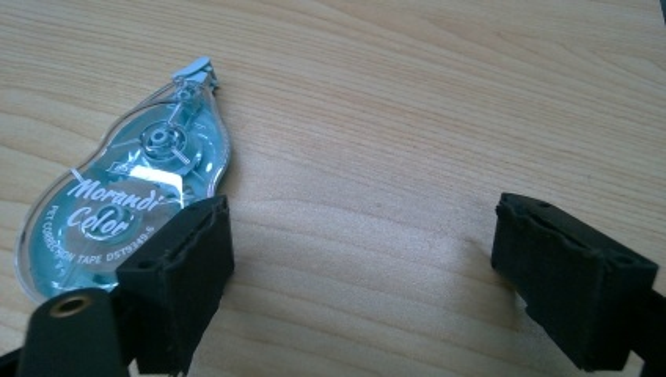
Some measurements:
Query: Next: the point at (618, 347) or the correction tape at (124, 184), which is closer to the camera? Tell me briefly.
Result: The point at (618, 347), I think.
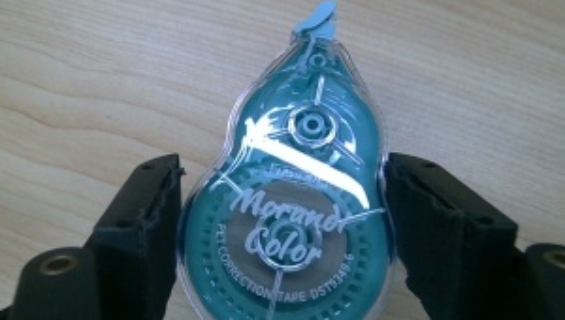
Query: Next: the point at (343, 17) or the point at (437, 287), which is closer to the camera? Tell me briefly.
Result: The point at (437, 287), I think.
